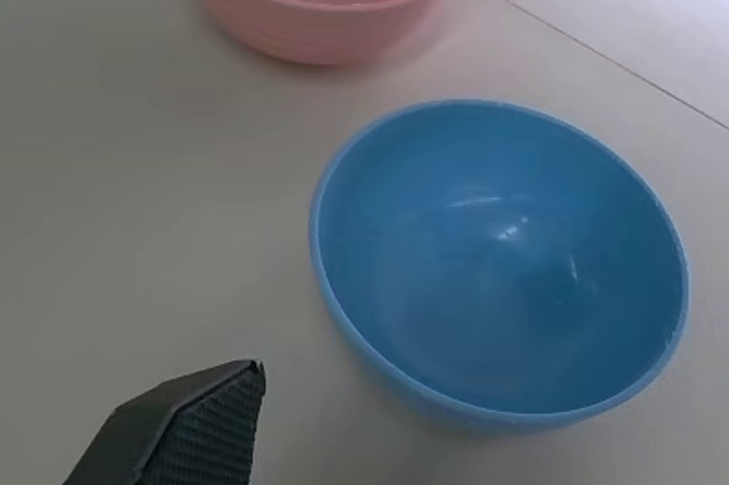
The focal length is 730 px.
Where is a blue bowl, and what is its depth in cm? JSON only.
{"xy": [497, 260], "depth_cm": 29.0}
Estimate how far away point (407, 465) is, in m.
0.244
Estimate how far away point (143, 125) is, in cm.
29.7
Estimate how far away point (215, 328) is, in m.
0.256
